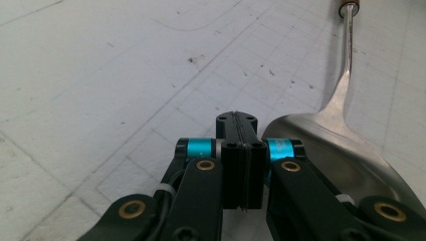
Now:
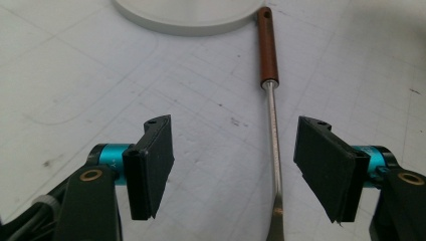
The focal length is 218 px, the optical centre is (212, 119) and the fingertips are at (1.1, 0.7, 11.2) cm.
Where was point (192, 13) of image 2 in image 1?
out of view
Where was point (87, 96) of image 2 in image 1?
[209, 13]
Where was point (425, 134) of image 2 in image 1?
out of view
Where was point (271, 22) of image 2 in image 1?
out of view
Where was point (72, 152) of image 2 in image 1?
[212, 54]
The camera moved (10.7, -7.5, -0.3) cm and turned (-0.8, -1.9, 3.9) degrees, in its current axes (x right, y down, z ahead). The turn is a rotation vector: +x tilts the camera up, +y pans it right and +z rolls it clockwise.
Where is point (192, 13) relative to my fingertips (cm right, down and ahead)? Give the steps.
Match in image 1: out of view, so can't triangulate
Estimated depth ~ 25.0 cm
Right of the camera = (x - centre x) * depth / focal length = (192 - 212) * 25.0 / 218 = -2.3 cm
Down from the camera = (y - centre y) * depth / focal length = (13 - 119) * 25.0 / 218 = -12.2 cm
From the fingertips = (right, down, depth) - fingertips = (-2.3, -12.2, 25.0) - (1.1, 0.7, 11.2) = (-3.4, -12.9, 13.8) cm
Between the fingers? no
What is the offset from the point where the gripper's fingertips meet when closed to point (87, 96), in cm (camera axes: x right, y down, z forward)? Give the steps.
Match in image 1: (209, 13)
Lens distortion: small
Without the rotation = (209, 13) rotated by (0.8, 1.9, -3.9) degrees = (209, 9)
Shift in x = 209 - 87 = 122 px
Pixels from centre = 209 - 212 = -3 px
Depth = (focal length * move right - pixels from centre * move ahead) / shift = (218 * 10.7 - (-3) * (-0.3)) / 122 = (2332.6 - 0.9) / 122 = 2331.7 / 122 = 19.1 cm
Right of the camera = (x - centre x) * depth / focal length = (87 - 212) * 19.1 / 218 = -11.0 cm
Down from the camera = (y - centre y) * depth / focal length = (96 - 119) * 19.1 / 218 = -2.0 cm
From the fingertips = (right, down, depth) - fingertips = (-11.0, -2.0, 19.1) - (1.1, 0.7, 11.2) = (-12.1, -2.7, 7.9) cm
Between the fingers? no
